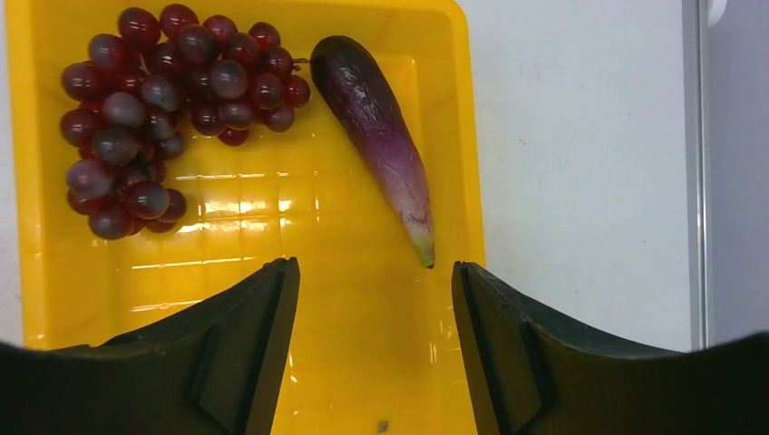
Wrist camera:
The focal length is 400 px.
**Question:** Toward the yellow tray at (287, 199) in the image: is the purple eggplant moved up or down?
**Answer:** Down

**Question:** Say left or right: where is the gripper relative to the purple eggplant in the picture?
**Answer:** Right

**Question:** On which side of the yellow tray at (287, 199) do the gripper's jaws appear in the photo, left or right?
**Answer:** Right

